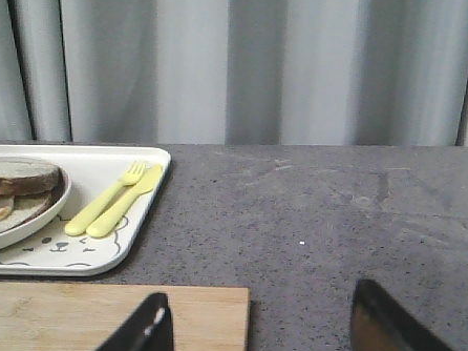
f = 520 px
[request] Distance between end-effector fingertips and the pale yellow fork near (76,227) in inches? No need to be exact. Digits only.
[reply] 17
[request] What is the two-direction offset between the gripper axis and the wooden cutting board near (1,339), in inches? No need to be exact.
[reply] left by 7; down by 6
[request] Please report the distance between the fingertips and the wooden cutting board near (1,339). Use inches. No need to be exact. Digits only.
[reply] 12
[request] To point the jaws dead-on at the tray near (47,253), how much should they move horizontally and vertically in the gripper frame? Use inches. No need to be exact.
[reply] left by 8; down by 6
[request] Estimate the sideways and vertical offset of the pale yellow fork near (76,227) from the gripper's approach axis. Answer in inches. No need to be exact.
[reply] left by 7; down by 6
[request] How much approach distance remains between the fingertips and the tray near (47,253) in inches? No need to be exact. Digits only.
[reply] 13
